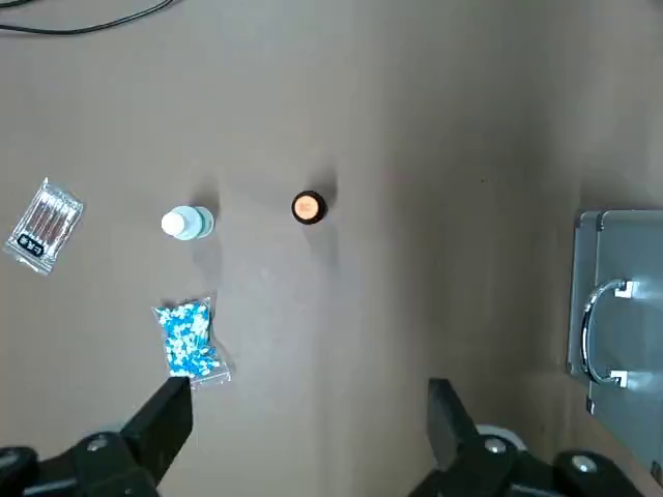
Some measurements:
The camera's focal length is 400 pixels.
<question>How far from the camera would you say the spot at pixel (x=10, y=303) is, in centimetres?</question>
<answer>Approximately 62.5 cm.</answer>
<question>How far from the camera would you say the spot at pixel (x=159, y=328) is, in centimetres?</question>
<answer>Approximately 62.4 cm.</answer>
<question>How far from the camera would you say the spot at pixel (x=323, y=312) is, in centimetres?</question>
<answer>Approximately 61.4 cm.</answer>
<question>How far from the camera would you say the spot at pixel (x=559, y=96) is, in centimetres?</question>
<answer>Approximately 57.5 cm.</answer>
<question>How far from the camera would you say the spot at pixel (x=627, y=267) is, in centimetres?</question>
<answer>Approximately 44.1 cm.</answer>
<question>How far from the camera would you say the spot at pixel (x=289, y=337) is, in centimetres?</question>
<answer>Approximately 61.9 cm.</answer>
